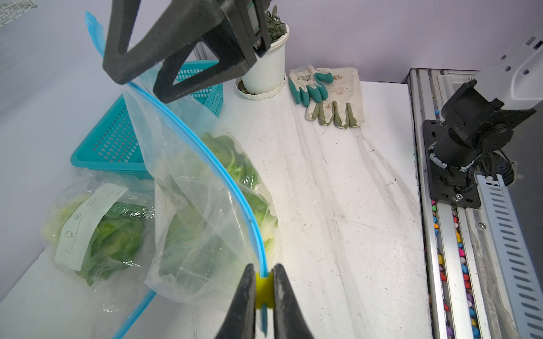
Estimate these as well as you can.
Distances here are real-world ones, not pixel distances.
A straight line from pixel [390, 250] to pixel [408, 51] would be 528mm long.
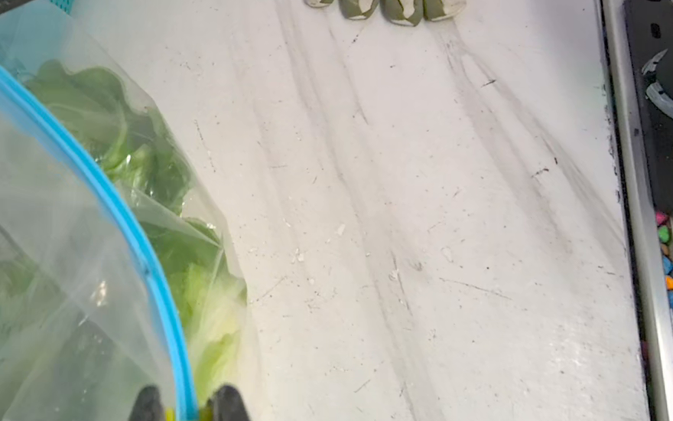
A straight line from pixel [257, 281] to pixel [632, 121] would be 310mm long.
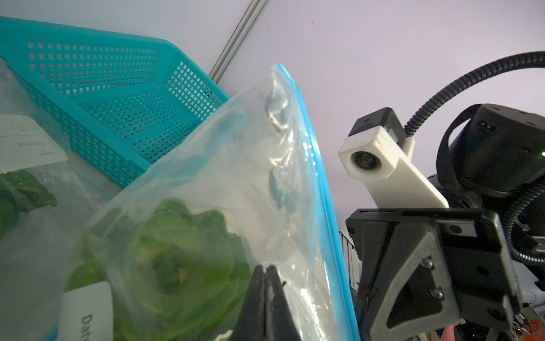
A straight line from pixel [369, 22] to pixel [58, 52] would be 671mm long.
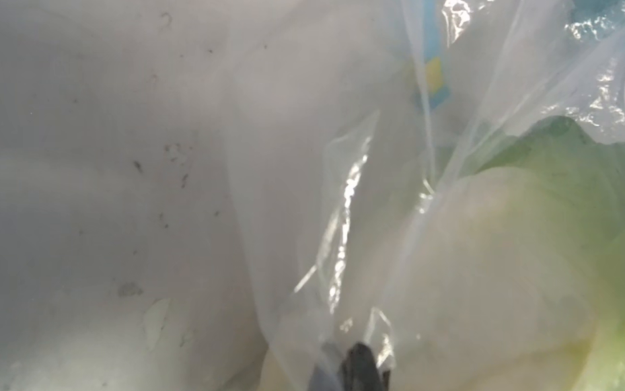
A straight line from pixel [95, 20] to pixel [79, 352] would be 64mm long.
